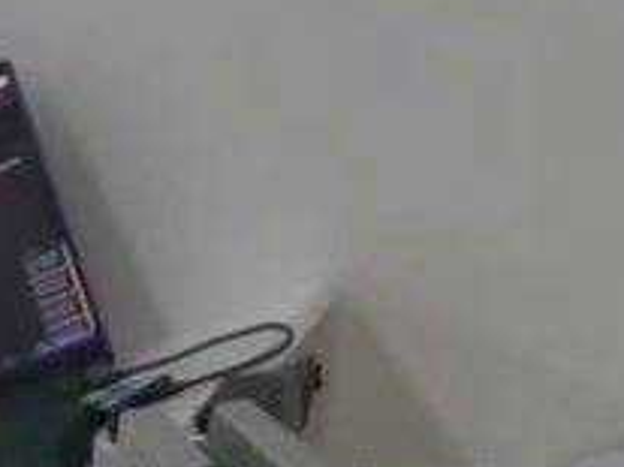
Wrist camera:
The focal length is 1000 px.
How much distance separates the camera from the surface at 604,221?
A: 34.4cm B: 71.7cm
B
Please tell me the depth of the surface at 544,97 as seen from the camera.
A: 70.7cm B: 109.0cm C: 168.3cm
A
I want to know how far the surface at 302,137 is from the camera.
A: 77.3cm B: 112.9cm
A
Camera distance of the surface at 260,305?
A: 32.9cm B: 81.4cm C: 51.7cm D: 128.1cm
B
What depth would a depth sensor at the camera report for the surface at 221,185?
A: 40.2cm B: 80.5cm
B
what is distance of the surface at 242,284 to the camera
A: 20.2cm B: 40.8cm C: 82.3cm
C
